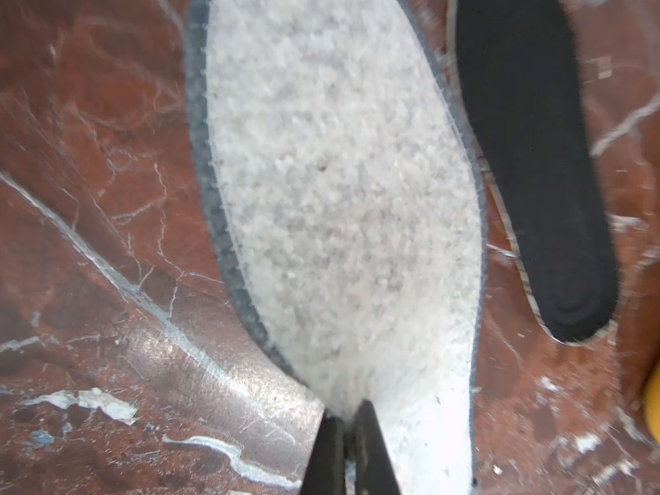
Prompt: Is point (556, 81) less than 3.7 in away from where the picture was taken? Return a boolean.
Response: False

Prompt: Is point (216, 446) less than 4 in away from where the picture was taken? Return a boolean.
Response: False

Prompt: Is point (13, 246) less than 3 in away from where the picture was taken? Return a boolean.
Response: False

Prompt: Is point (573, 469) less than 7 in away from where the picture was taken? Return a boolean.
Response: False

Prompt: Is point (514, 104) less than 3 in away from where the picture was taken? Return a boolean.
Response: False

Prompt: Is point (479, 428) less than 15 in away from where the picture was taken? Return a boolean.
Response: True

